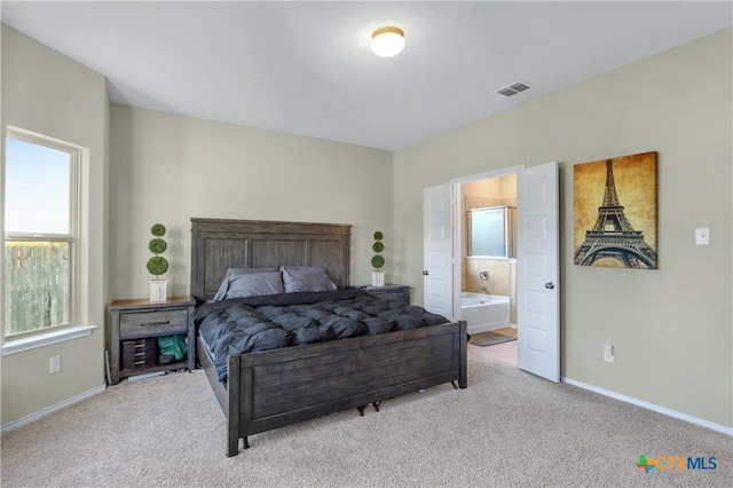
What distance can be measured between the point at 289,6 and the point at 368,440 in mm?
2729

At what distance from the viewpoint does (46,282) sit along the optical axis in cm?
286

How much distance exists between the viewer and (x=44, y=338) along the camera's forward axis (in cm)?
269

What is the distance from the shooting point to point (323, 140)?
199 inches

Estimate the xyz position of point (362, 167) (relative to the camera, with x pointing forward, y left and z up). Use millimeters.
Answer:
(5391, 59, 1112)

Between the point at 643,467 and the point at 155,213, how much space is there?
454cm

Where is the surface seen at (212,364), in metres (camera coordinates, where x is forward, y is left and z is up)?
(2.70, 1.13, -0.88)

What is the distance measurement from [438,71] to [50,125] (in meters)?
3.02

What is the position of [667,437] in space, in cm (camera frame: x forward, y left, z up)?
(241, -196, -126)

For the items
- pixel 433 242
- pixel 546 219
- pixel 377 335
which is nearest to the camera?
pixel 377 335

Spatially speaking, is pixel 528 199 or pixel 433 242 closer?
pixel 528 199

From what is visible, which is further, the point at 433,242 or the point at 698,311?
the point at 433,242

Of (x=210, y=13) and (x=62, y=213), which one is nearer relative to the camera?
(x=210, y=13)

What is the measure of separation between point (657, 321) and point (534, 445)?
1445 mm

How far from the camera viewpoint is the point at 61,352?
283cm

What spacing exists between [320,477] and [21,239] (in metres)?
2.70

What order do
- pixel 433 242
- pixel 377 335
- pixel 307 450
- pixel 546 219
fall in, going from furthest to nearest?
pixel 433 242 → pixel 546 219 → pixel 377 335 → pixel 307 450

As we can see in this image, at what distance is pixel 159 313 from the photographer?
348 centimetres

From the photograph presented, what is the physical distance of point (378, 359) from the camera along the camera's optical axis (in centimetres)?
275

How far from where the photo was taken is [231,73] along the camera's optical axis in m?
3.11

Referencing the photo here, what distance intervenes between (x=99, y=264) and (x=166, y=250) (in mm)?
876

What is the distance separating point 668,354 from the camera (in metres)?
2.75

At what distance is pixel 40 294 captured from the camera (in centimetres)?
281
